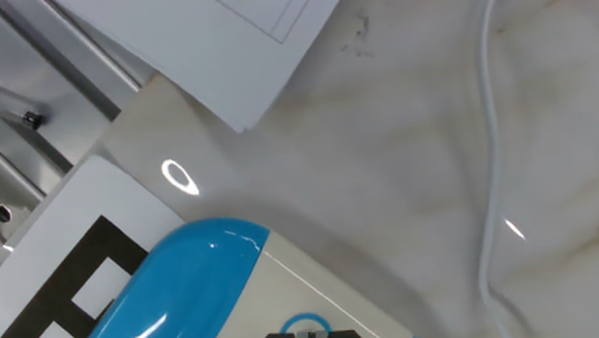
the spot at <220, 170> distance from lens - 30.2 cm
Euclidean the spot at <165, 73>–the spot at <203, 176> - 5.4 cm
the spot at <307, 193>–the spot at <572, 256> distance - 13.8 cm
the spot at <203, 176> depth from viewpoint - 30.3 cm
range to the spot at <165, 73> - 28.7 cm
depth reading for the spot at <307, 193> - 29.9 cm
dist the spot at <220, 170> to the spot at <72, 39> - 9.8 cm
